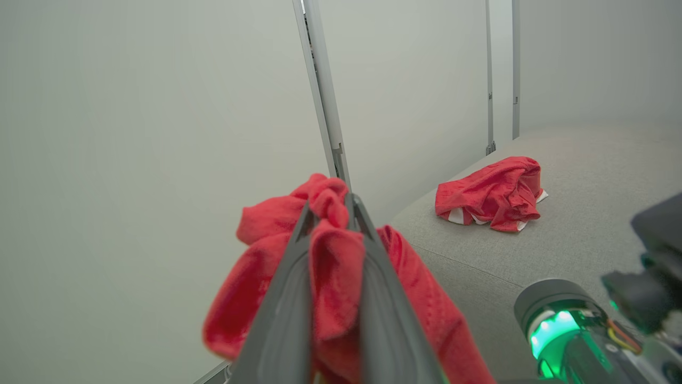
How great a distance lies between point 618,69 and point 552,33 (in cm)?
27.8

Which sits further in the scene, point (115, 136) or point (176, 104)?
point (176, 104)

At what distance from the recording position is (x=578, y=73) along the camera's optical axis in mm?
1001

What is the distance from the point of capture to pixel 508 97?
1254 millimetres

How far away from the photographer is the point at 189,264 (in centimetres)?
57.9

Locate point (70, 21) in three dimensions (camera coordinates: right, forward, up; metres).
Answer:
(-0.450, 0.398, 0.270)

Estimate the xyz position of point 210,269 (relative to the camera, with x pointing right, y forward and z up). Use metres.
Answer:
(-0.310, 0.612, -0.201)

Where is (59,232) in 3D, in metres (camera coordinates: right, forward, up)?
(-0.494, 0.430, -0.084)

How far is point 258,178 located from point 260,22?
37.2 cm

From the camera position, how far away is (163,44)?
49.0cm

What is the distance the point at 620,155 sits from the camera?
62.6 cm

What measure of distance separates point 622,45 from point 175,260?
1552 mm

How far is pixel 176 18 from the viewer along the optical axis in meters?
0.496

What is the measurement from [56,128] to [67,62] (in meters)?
0.112

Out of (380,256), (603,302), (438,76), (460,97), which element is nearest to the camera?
(380,256)

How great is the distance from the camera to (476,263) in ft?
1.438

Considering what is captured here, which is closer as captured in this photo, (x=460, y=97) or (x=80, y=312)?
(x=80, y=312)

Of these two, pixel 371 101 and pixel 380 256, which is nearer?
pixel 380 256

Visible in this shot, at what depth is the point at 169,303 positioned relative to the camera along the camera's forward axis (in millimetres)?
563

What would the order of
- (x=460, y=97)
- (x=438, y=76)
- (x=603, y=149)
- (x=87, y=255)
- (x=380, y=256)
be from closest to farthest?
(x=380, y=256) < (x=87, y=255) < (x=603, y=149) < (x=438, y=76) < (x=460, y=97)

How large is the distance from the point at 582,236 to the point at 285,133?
2.110ft

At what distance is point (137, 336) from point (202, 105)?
0.510m

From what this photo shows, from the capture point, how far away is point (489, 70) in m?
1.296
